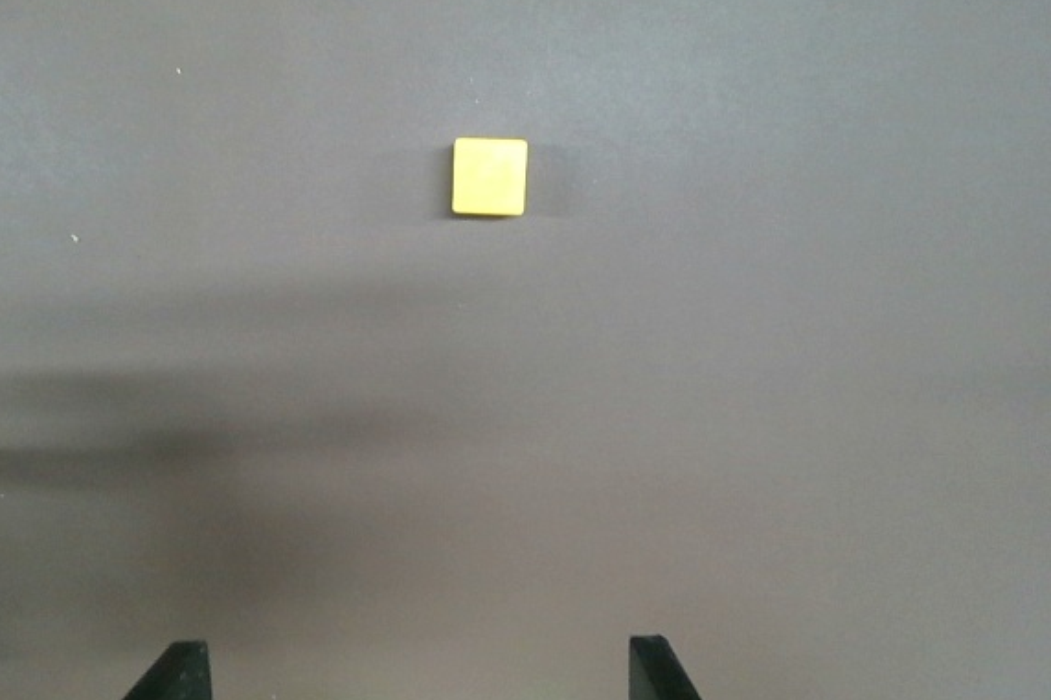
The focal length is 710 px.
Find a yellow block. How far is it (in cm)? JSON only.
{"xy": [489, 166], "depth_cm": 48.0}
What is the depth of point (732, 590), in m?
0.624
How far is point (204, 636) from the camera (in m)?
0.641
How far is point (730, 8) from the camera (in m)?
0.495
